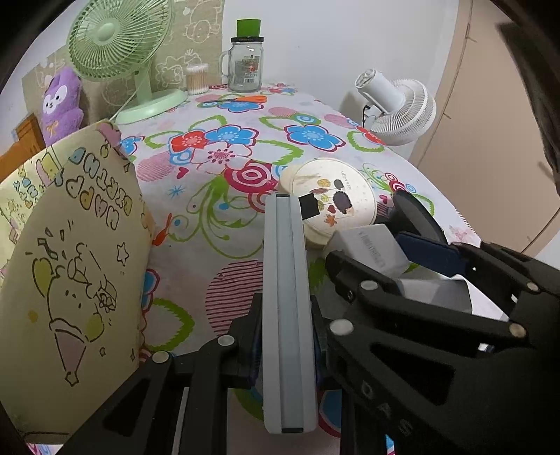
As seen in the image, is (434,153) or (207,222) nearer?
(207,222)

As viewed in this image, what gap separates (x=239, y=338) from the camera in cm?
8.1

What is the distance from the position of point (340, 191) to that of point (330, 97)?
685mm

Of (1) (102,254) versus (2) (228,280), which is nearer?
(1) (102,254)

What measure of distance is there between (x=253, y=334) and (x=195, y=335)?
51mm

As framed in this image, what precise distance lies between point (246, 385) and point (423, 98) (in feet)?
2.51

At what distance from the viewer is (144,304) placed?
117 millimetres

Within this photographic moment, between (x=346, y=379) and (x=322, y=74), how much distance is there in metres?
0.78

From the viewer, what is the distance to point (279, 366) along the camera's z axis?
0.07 m

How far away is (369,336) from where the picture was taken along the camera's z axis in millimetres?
57

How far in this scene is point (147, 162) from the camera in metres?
0.21

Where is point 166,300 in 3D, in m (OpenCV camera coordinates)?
(-0.075, 0.036, 0.121)

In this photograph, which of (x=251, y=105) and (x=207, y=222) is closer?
(x=207, y=222)

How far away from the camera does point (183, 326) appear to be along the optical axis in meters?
0.11

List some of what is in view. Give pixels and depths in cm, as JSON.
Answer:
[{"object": "slim grey remote", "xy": [287, 315], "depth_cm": 8.5}]

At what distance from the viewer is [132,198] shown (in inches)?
4.26

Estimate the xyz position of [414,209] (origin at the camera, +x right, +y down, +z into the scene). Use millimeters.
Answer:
(114, -31, 159)

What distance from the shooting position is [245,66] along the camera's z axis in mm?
341
